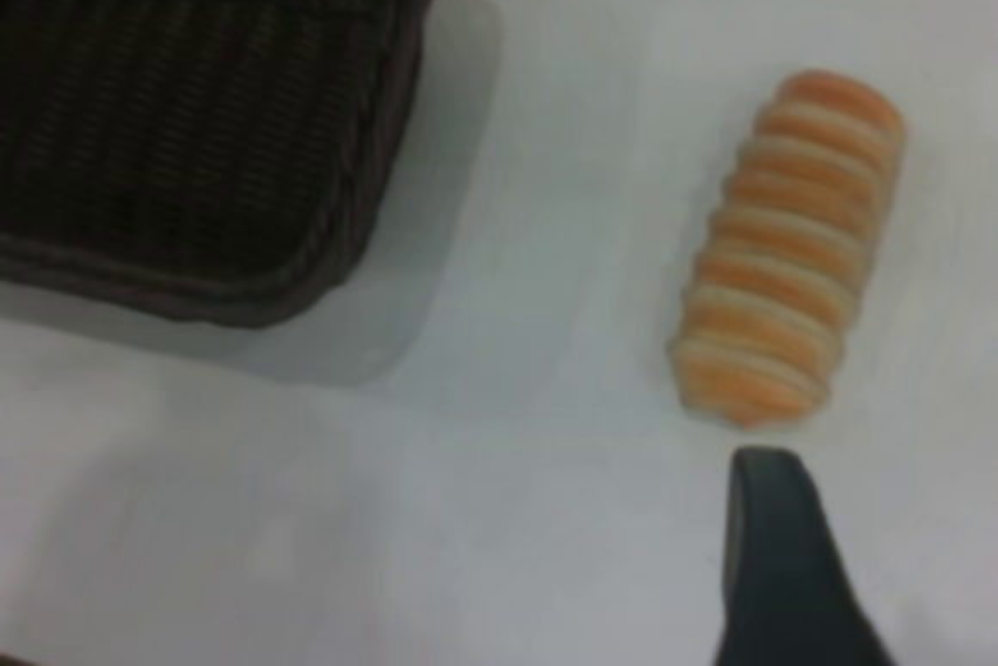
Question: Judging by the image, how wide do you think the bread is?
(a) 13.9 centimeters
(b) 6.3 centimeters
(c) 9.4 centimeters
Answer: (b) 6.3 centimeters

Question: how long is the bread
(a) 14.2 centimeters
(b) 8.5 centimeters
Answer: (a) 14.2 centimeters

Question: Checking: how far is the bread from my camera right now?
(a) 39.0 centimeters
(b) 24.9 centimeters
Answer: (a) 39.0 centimeters

